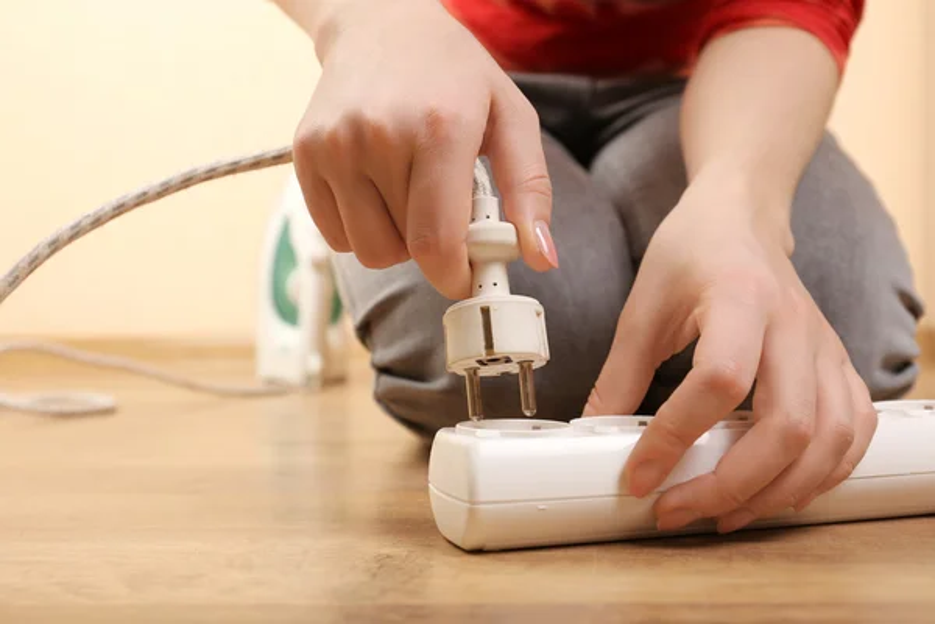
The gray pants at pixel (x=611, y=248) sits 86cm from the camera.
